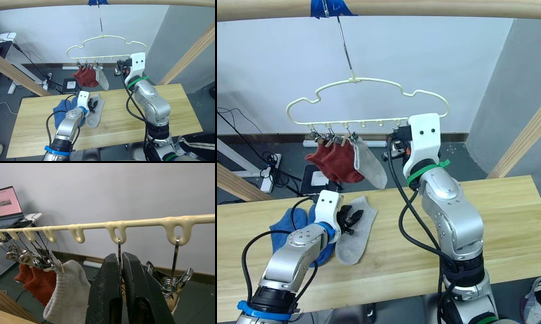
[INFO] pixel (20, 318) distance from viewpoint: 33 cm
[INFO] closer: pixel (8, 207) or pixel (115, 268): pixel (115, 268)
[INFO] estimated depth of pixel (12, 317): 34 cm
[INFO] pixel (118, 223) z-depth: 11 cm
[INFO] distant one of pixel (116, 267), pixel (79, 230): pixel (79, 230)
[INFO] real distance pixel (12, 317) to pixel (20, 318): 3 cm
